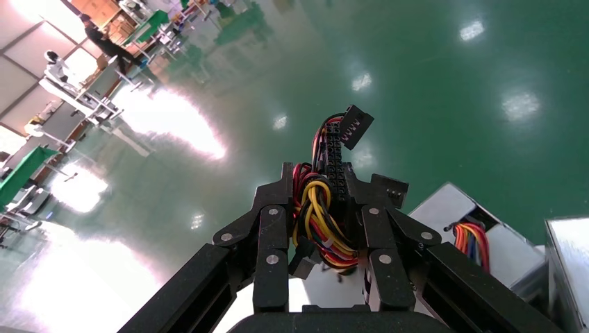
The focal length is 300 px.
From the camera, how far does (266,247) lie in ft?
0.30

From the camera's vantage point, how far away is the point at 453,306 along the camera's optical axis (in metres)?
0.08

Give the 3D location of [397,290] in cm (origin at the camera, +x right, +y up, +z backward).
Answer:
(2.5, -3.0, -7.5)

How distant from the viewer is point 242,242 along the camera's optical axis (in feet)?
0.32

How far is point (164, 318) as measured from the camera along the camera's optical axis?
6.8 centimetres

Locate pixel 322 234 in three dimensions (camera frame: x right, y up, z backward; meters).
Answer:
(0.010, -0.025, -0.118)

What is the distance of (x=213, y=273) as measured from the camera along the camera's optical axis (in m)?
0.08

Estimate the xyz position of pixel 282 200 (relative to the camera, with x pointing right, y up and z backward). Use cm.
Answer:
(-0.5, -1.2, -11.6)

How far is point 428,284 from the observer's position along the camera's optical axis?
3.57 inches

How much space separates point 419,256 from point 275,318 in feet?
0.17

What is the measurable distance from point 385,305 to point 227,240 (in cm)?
5.0

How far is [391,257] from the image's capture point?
86mm

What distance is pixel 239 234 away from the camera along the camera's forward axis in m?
0.10

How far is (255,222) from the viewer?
0.11 metres
